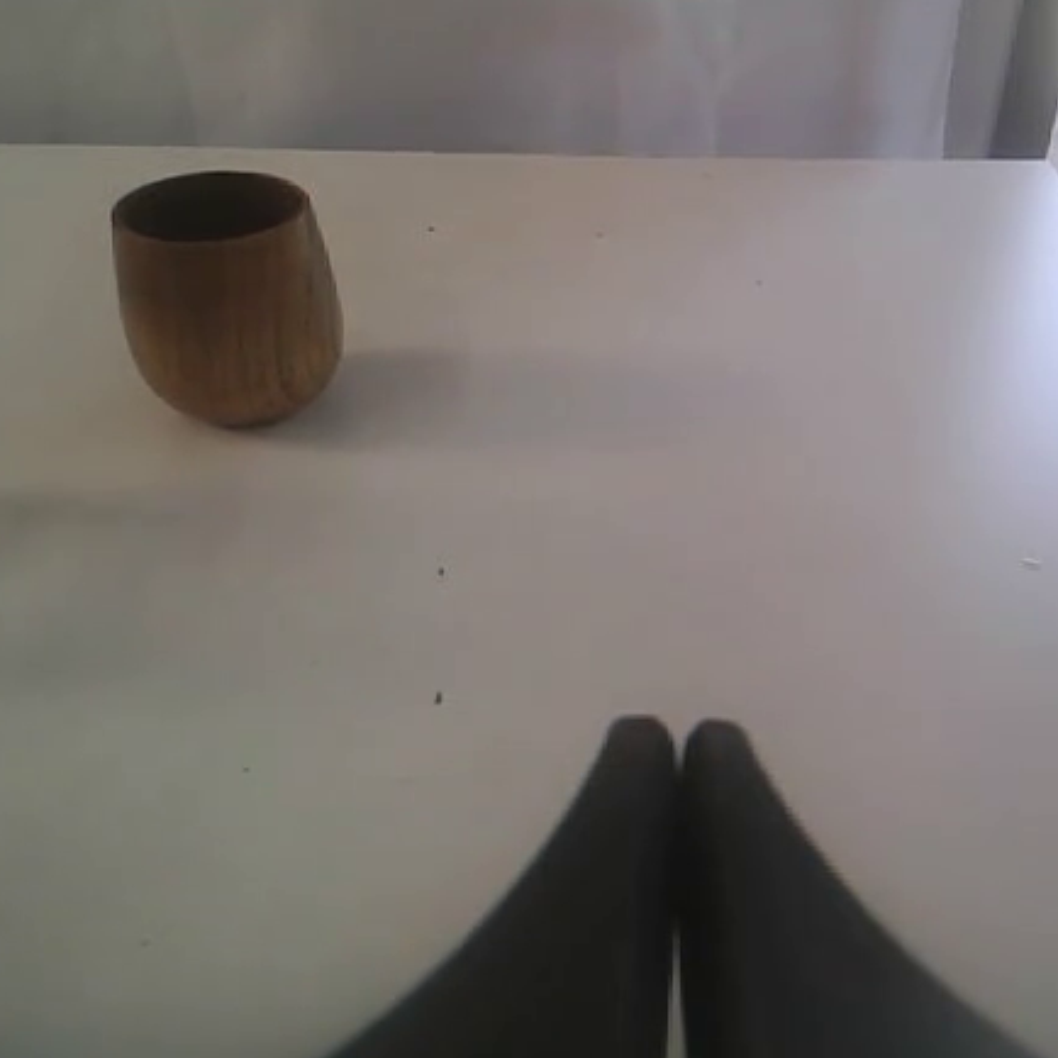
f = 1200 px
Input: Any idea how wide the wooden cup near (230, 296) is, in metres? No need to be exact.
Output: roughly 0.08 metres
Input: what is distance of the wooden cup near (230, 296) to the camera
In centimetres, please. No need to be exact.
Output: Close to 42 centimetres.
